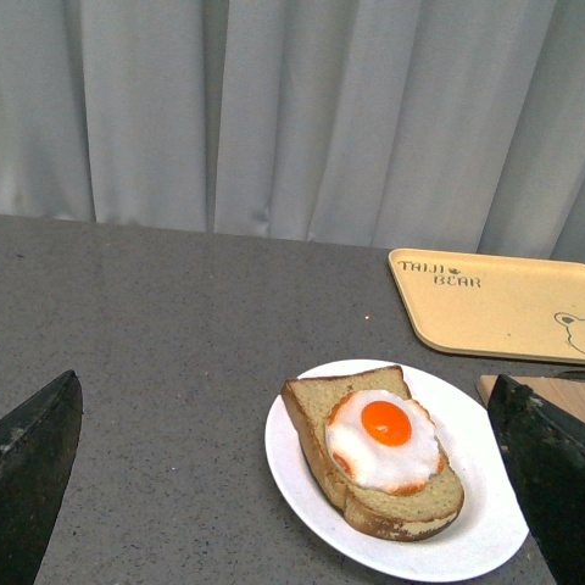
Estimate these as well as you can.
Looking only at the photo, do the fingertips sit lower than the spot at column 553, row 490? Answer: no
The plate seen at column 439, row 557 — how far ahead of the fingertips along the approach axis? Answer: approximately 10.9 centimetres
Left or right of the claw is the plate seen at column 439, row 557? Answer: right
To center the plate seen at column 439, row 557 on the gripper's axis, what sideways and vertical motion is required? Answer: right: 12.2 centimetres and down: 23.6 centimetres
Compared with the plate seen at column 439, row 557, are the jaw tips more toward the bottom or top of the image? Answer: top
